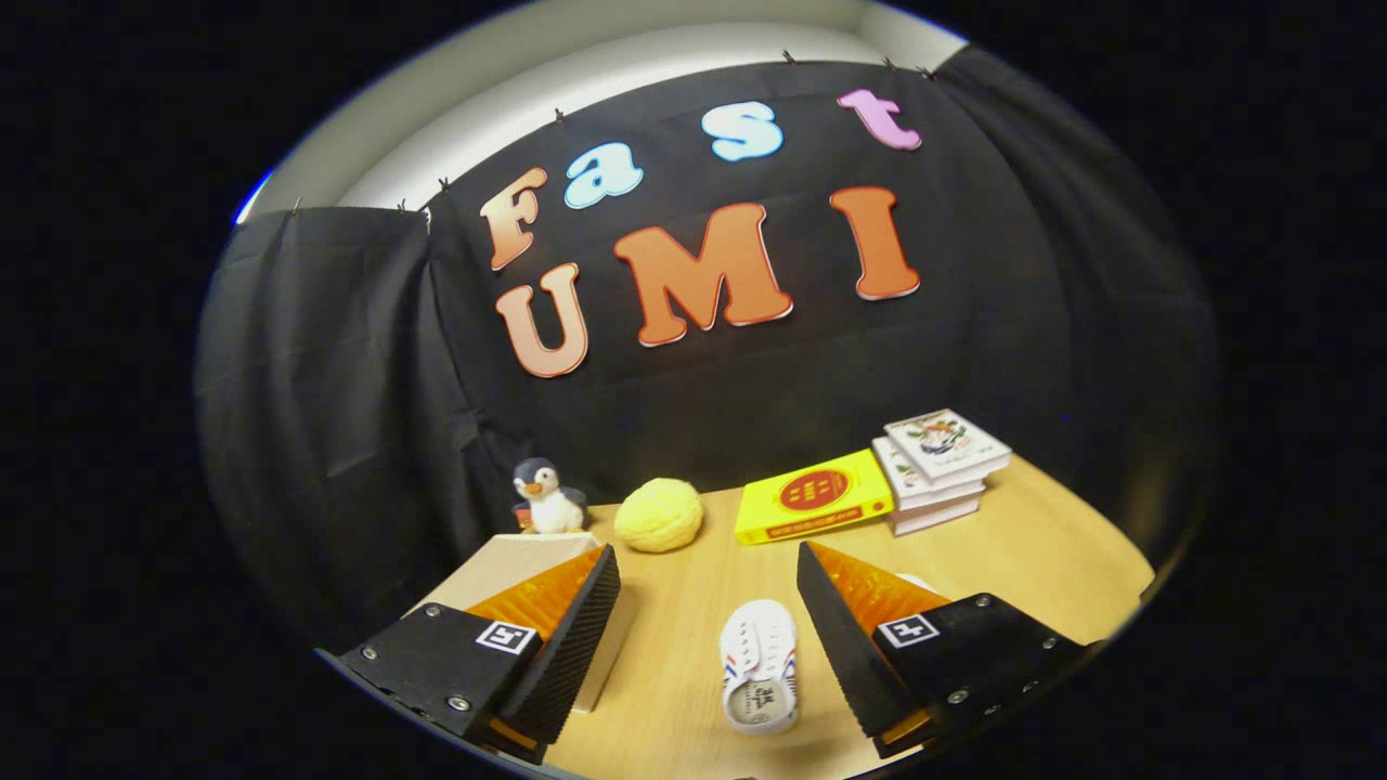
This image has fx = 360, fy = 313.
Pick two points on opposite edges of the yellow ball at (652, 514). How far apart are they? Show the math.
Actual size ≈ 15.1 cm
Edges: (618, 510), (702, 520)
Apparent size = √((702 − 618)² + (520 − 510)²) = 85 px
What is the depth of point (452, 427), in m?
0.95
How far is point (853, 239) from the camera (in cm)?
68.1
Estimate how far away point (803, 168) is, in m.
0.65
